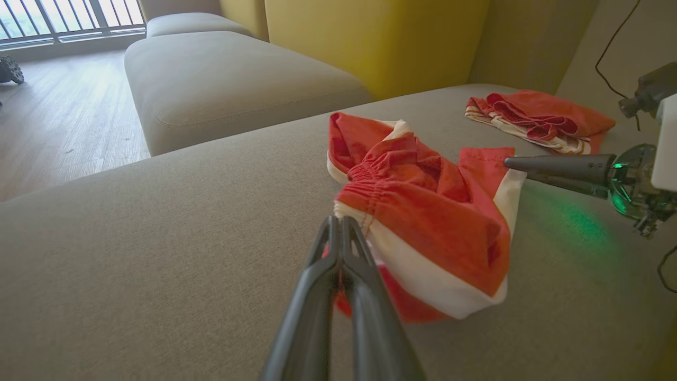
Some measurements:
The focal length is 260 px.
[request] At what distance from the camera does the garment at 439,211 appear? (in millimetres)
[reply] 108 mm
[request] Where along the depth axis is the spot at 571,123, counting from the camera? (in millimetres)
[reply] 321 mm
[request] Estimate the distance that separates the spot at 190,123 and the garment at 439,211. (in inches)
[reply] 20.8 in
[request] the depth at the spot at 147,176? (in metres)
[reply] 0.288 m
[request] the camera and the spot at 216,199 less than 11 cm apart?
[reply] nope
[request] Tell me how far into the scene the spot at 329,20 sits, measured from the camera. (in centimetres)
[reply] 86.2 cm
